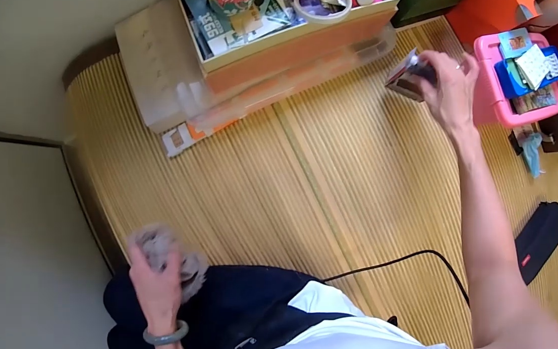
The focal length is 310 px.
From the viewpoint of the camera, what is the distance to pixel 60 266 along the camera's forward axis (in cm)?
137.6

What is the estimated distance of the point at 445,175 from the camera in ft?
1.959

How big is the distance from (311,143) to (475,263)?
368 millimetres

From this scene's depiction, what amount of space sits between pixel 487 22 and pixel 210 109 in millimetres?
608

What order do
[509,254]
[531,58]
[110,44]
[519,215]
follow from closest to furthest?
[509,254] → [531,58] → [110,44] → [519,215]

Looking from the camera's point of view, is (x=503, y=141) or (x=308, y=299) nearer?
(x=308, y=299)

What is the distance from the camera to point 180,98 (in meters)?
0.538

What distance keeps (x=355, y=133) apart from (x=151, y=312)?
478mm

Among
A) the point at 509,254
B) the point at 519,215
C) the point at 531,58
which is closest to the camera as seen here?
the point at 509,254

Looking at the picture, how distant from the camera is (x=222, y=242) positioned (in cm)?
61.0

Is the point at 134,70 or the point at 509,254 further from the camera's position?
the point at 134,70

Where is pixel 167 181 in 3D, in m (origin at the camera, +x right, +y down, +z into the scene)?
(-0.217, 0.015, 0.580)

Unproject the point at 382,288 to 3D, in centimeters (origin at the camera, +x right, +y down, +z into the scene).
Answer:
(22.1, 24.9, 61.5)

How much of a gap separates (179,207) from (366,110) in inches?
16.50

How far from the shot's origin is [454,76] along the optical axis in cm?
37.9

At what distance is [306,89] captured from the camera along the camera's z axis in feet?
1.946

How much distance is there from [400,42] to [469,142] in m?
0.340

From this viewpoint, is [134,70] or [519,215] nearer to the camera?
[134,70]

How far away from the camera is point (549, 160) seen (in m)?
0.616

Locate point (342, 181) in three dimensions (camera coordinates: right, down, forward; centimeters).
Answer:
(12.3, 1.3, 59.8)

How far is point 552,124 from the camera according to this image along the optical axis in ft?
1.818

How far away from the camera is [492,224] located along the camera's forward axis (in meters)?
0.343

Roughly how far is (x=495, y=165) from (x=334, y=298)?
1.545ft
